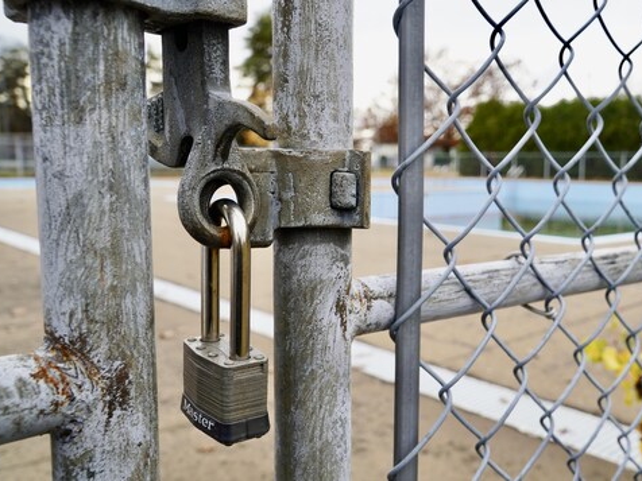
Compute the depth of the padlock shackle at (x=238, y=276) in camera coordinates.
16.1 in.
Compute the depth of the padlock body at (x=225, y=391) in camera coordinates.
16.0 in.
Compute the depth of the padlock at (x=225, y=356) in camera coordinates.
16.5 in.
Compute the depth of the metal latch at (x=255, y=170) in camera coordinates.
17.0 in.
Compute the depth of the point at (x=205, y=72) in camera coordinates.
16.0 in.
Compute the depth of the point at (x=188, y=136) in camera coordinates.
16.4 in.
